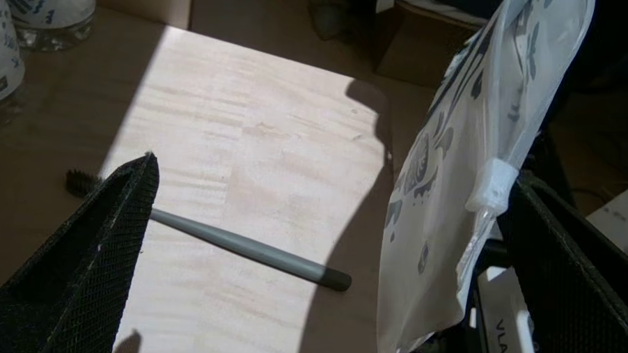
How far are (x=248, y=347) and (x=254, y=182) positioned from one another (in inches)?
4.33

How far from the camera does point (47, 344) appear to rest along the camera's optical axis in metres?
0.07

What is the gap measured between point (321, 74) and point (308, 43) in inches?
52.03

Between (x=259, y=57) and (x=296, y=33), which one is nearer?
(x=259, y=57)

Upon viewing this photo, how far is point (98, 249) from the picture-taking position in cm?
8.4

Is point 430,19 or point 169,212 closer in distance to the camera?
point 169,212

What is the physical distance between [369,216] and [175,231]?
0.436 feet

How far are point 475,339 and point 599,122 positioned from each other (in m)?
1.75

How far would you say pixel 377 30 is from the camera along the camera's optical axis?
1.70m

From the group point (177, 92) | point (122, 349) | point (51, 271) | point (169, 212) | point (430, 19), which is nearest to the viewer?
point (51, 271)

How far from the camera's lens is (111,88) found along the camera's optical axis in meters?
0.32

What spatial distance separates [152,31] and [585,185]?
1659 mm

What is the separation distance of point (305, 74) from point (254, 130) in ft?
0.28

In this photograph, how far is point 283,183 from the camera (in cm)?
31.5

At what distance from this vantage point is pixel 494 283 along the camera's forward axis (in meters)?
0.49

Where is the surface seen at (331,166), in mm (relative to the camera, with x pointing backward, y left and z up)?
(-337, -13, 7)

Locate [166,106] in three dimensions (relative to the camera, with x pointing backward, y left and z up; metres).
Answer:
(-0.323, 0.106, 0.050)

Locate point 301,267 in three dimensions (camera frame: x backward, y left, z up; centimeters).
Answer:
(-27.5, 0.7, -5.5)

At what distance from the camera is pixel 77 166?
0.28 metres

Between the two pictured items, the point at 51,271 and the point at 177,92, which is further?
the point at 177,92

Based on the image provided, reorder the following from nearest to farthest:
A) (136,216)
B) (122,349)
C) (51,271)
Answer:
(51,271) < (136,216) < (122,349)

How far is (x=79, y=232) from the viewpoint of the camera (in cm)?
8.8

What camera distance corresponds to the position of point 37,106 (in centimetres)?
29.1
